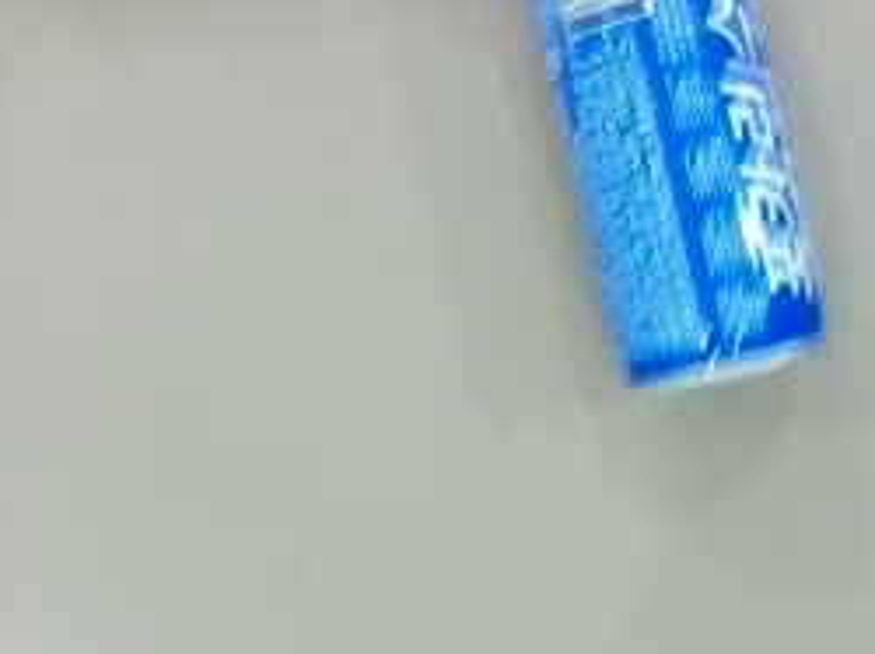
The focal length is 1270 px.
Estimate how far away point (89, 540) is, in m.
0.324
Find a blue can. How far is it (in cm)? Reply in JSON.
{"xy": [659, 75], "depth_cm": 27.5}
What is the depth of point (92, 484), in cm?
32.3
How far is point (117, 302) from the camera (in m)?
0.318
